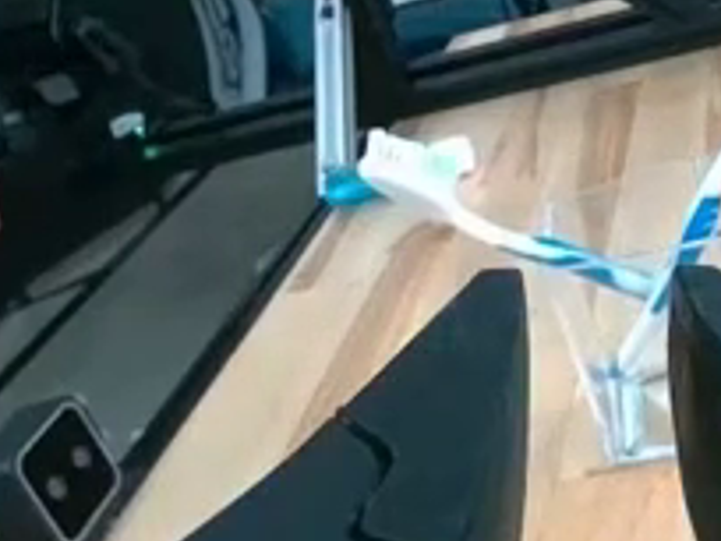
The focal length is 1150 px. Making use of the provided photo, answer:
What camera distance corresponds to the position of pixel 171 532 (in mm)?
469

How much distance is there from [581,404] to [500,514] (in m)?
0.369

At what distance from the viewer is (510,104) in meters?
0.774

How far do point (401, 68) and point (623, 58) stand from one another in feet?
0.509

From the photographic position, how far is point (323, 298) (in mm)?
606

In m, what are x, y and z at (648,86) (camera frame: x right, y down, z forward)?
(0.182, -0.115, 0.709)

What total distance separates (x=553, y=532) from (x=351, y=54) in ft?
1.528

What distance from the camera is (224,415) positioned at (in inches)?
21.04

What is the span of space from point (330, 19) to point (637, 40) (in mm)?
208

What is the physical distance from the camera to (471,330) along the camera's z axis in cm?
9.1

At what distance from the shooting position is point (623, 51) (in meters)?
0.757

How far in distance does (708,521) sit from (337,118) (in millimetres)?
679

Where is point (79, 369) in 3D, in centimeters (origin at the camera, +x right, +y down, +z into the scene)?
(-63.3, 21.9, 280.4)

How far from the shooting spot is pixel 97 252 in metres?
3.549

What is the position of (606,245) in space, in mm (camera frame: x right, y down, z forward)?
(117, -12, 542)

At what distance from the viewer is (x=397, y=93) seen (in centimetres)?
81.0

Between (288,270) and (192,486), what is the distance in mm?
190

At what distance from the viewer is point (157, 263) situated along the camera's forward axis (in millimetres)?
3265
